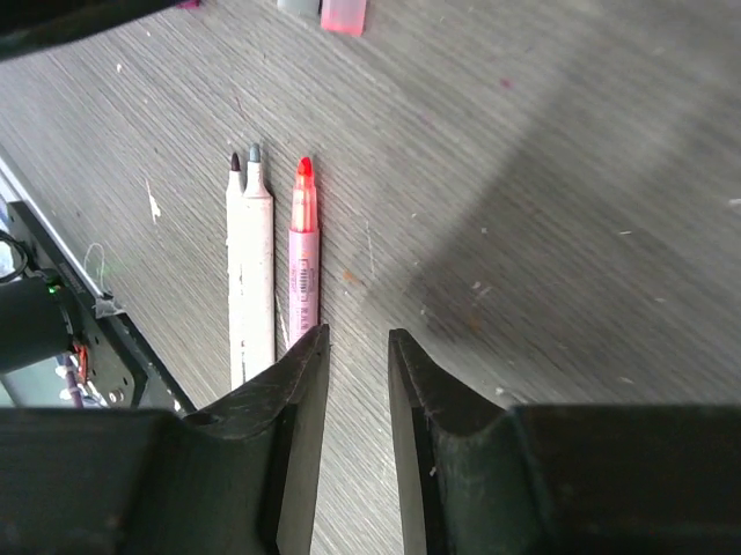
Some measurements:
Q1. The white marker at <256, 243>: still ahead of the fingertips after they advance 9 cm in the direction they face?
1. Yes
2. No
A1. 2.

Q2. Forward gap along the approach axis between gripper tips and the red pen cap at <336, 20>?
1. 7 cm
2. 61 cm
3. 29 cm
4. 14 cm
A2. 1.

Q3. lateral offset of the white marker at <256, 243> from the gripper fingers?
1. right by 4 cm
2. left by 4 cm
A3. 2.

